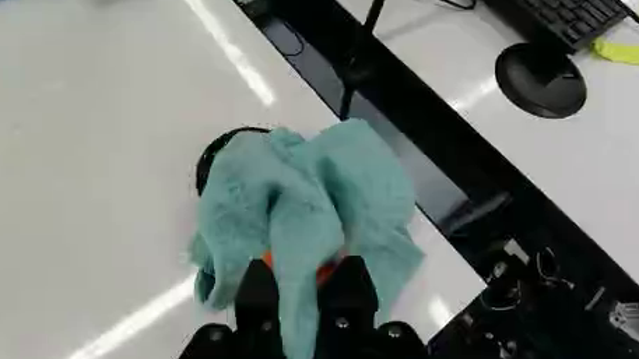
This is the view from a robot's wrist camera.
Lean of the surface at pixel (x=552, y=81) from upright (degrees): 89 degrees
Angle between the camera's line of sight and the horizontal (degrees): 67 degrees
